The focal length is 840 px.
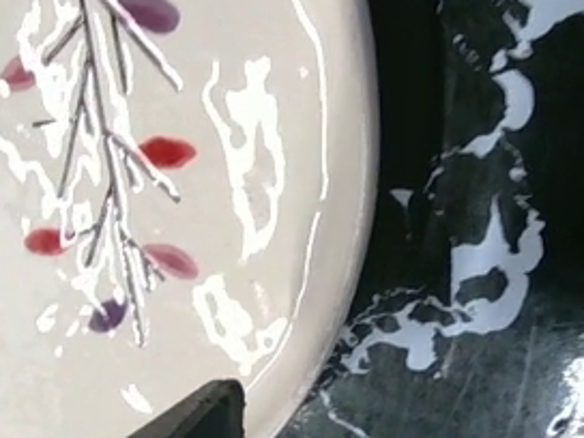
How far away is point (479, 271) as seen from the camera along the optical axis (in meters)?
0.16

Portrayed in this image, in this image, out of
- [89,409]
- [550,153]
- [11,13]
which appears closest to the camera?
[550,153]

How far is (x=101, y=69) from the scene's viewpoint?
0.17m

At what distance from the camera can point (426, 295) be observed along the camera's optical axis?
163 millimetres

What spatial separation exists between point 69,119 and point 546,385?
0.359ft

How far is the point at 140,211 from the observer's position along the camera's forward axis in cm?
18.0

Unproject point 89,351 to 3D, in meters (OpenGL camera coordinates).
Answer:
(-0.045, -0.030, -0.199)

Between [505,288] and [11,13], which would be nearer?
[505,288]

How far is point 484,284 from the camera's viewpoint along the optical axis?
0.16 m

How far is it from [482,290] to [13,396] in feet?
0.40

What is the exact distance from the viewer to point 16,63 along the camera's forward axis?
18.4cm

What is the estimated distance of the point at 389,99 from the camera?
15.5cm

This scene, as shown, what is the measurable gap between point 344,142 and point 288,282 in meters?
0.03

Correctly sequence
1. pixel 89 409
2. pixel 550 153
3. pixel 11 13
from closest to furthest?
pixel 550 153, pixel 11 13, pixel 89 409

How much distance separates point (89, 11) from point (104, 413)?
0.09 metres

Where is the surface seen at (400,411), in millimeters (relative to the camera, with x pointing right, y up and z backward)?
(23, -40, -173)

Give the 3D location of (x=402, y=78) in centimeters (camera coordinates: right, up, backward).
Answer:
(2.0, 2.5, -15.3)

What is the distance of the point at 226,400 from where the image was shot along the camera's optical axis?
0.14m

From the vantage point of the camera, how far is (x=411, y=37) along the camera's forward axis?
0.15m

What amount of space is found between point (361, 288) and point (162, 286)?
4.3 centimetres

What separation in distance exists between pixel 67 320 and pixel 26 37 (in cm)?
6.2

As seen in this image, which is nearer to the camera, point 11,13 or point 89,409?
point 11,13
